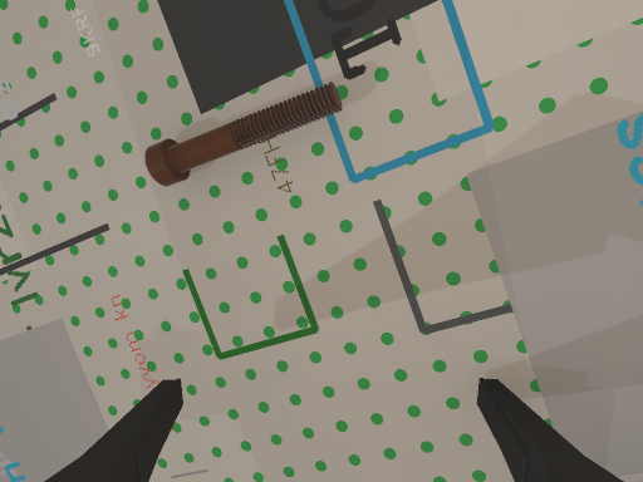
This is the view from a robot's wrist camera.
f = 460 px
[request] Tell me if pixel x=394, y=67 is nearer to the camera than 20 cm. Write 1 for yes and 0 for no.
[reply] 1
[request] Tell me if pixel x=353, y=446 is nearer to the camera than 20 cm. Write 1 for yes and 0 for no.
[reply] 1
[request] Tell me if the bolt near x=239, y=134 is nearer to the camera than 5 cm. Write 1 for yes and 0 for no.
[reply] 0
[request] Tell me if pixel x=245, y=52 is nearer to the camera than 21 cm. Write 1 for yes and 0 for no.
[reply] 1
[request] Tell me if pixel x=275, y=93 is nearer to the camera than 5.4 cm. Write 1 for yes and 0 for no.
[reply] 0
